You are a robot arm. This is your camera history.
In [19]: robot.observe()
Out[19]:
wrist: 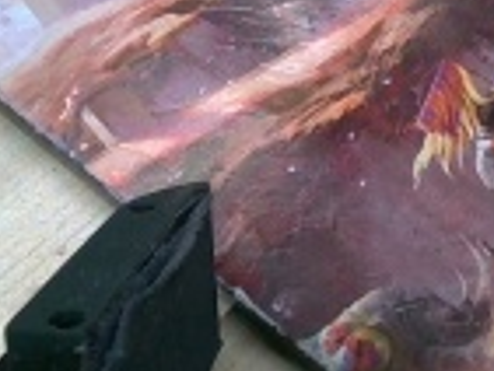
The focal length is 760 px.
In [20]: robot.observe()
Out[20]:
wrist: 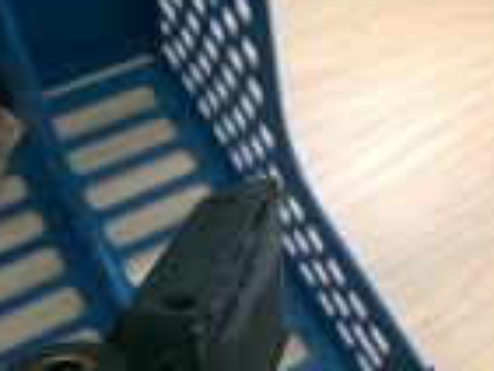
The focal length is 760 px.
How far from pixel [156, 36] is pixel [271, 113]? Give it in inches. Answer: 5.9 inches
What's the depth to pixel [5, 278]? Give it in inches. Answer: 15.3 inches
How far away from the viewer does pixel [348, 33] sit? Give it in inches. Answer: 18.7 inches
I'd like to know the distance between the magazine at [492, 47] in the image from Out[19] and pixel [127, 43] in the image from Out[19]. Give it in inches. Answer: 2.3 inches
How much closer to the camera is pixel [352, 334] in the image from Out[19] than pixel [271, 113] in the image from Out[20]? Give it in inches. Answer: 8.6 inches
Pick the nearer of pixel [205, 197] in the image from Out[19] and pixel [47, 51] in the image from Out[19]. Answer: pixel [205, 197] in the image from Out[19]
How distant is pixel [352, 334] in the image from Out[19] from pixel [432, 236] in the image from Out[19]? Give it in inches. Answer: 0.7 inches
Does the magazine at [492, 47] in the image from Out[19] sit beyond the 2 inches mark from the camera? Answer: yes
